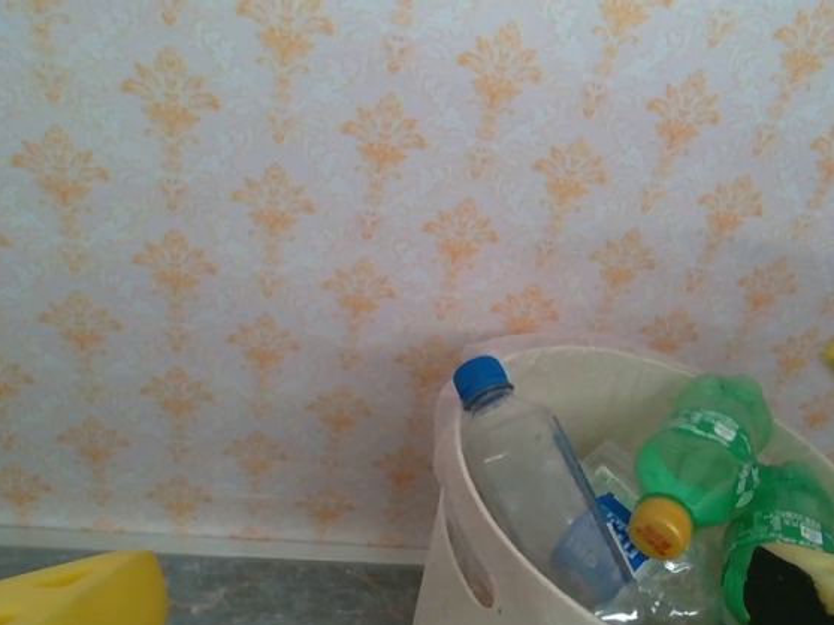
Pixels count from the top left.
> width of the yellow cap seen at column 662, row 527? Reply in plain English.
Roughly 3 cm.
> the depth at the yellow cap seen at column 662, row 527? Reply in plain English.
I'd estimate 30 cm.
> I'm wondering how far the large green bottle seen at column 692, row 467 is from the yellow cap seen at column 662, row 527. Reply in plain English.
Somewhere around 5 cm.
